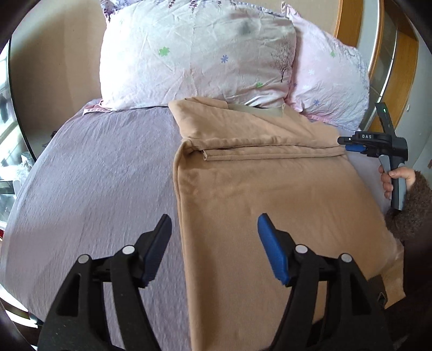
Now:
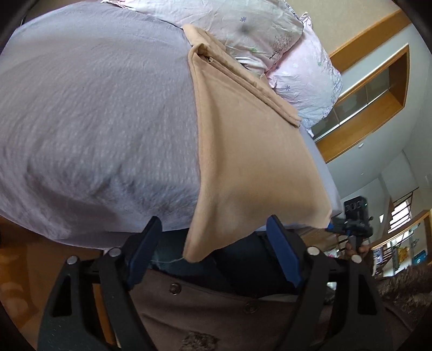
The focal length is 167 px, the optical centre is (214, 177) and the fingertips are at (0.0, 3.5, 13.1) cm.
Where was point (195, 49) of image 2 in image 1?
[180, 155]
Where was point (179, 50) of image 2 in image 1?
[166, 163]
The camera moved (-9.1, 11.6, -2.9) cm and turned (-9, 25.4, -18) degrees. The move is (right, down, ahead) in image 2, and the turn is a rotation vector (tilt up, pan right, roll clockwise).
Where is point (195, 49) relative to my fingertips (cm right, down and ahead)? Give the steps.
Match in image 1: (180, 155)
Lens distortion: significant, but it mostly cancels in the depth
Corrected for the turn = (180, 155) rotated by (9, -25.4, 18) degrees = (103, 94)
Shift in x = 103 - 195 = -92 px
Pixels from centre = 103 - 214 = -111 px
Depth = (focal length * move right - pixels from centre * move ahead) / shift = (167 * (-9.1) - (-111) * (-2.9)) / (-92) = (-1519.7 - 321.9) / (-92) = -1841.6 / (-92) = 20.0 cm
Right of the camera: about -3.0 cm
Down from the camera: about -19.6 cm
From the fingertips = (right, down, depth) - fingertips = (-3.0, -19.6, 20.0) - (0.0, 3.5, 13.1) = (-3.0, -23.1, 6.9) cm
Is that point where the fingertips would close? no
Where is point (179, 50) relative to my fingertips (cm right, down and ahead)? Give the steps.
Match in image 1: (166, 163)
Lens distortion: too large to triangulate
Depth: about 20.7 cm
Right of the camera: about -5.7 cm
Down from the camera: about -20.5 cm
From the fingertips = (right, down, depth) - fingertips = (-5.7, -20.5, 20.7) - (0.0, 3.5, 13.1) = (-5.7, -24.0, 7.6) cm
Is that point where the fingertips would close? no
